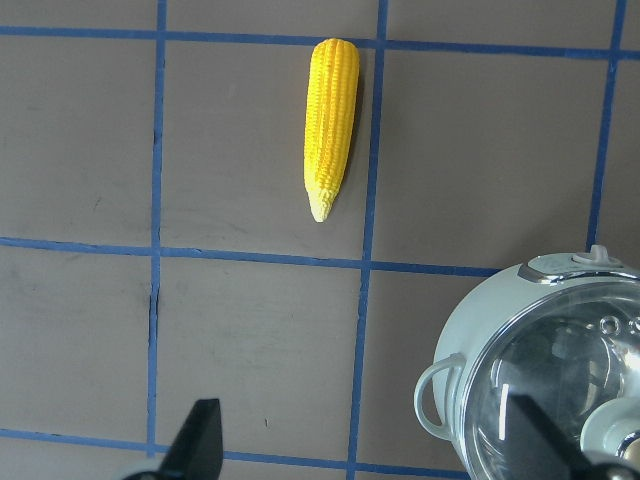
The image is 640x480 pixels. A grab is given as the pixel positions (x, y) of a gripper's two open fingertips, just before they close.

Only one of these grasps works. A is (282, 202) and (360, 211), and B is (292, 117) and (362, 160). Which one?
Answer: B

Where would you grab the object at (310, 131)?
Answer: [[296, 131], [361, 137]]

